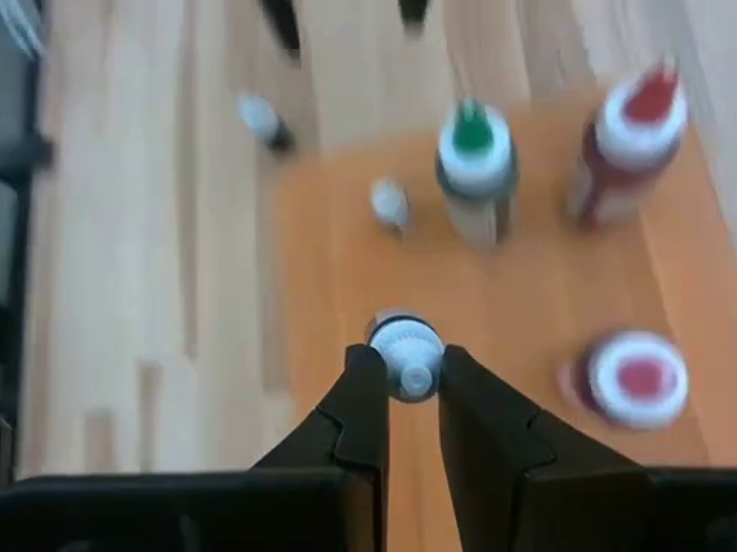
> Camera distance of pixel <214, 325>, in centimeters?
Roughly 31.5 cm from the viewpoint.
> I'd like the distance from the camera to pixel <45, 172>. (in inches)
I'd say 14.9 in.
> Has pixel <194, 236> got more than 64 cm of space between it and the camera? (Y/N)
N
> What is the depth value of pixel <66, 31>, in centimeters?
It's 40.5 cm away.
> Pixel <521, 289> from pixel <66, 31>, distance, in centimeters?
Around 41.4 cm.
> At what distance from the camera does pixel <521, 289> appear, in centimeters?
27.1 cm, roughly.
